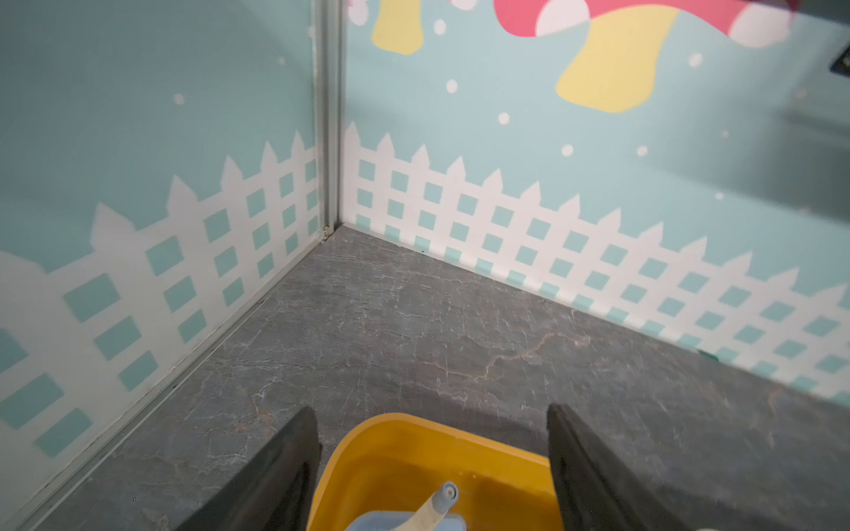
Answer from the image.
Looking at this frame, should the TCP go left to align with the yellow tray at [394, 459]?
yes
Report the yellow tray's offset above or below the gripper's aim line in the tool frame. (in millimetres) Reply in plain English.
Viewed through the wrist-mounted camera, the yellow tray is displaced vertically from the gripper's boresight by 174 mm down.
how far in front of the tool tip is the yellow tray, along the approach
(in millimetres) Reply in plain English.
The forward offset of the yellow tray from the gripper's fingertips along the gripper's pointing direction is 93 mm.
